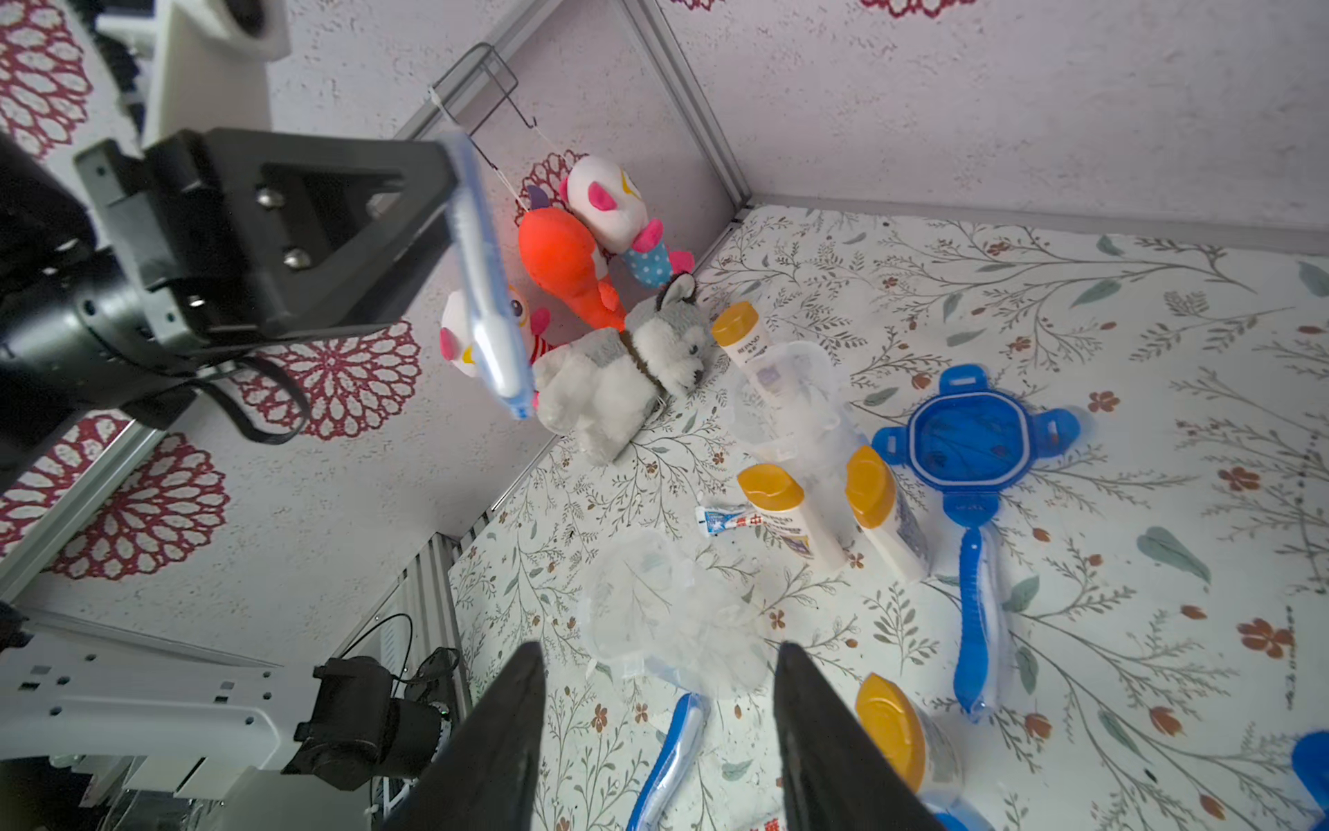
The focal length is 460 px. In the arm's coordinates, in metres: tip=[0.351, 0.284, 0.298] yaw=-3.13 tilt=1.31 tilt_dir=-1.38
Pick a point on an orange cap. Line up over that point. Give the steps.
Orange cap: pixel (869, 489)
Where the gripper would land: (945, 824)
Offset right in the picture ≈ 0.034 m (measured in the arm's xy plane; from this camera angle, the point appears left of the landing spot)
Offset up in the picture ≈ 0.124 m
Picture right, in the arm's axes = (cos(yaw), sin(yaw)) = (cos(-3.13), sin(-3.13)) = (-1.000, -0.012)
Picture up, in the arm's axes = (-sin(yaw), cos(yaw)) = (0.012, -1.000)
Move = offset right * picture right + offset up * picture up = 0.034 * (-1.000, -0.012) + 0.124 * (0.012, -1.000) = (-0.033, -0.124) m
New position = tip + move = (0.351, 0.284) + (-0.033, -0.124) = (0.318, 0.160) m
Distance to move = sqrt((-0.033)^2 + (-0.124)^2) = 0.128 m
Lined up already (within 0.02 m)? 0.128 >= 0.02, so no
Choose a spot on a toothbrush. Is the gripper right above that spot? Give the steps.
Toothbrush: pixel (680, 748)
Where the gripper would land: (945, 824)
Offset right in the picture ≈ -0.164 m
Offset up in the picture ≈ 0.047 m
Picture right, in the arm's axes = (cos(yaw), sin(yaw)) = (cos(-3.13), sin(-3.13)) = (-1.000, -0.012)
Picture up, in the arm's axes = (-sin(yaw), cos(yaw)) = (0.012, -1.000)
Move = offset right * picture right + offset up * picture up = -0.164 * (-1.000, -0.012) + 0.047 * (0.012, -1.000) = (0.165, -0.045) m
New position = tip + move = (0.351, 0.284) + (0.165, -0.045) = (0.516, 0.239) m
Distance to move = sqrt(0.165^2 + (-0.045)^2) = 0.171 m
Lined up (within 0.02 m)? 0.171 >= 0.02, so no
